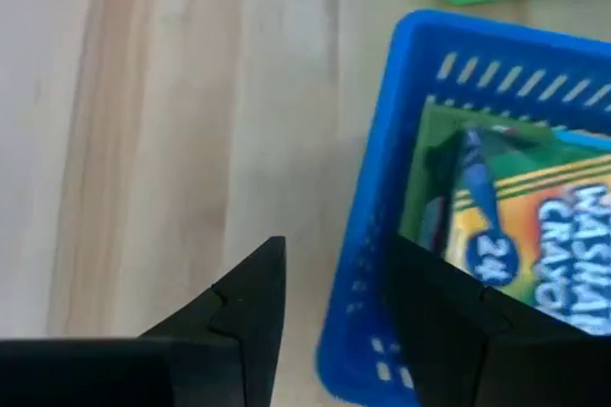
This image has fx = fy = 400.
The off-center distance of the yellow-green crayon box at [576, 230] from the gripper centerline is 66 millimeters right.
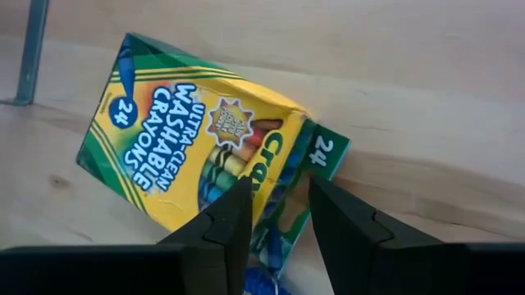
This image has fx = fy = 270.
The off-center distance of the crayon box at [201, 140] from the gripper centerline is 36 millimeters left.
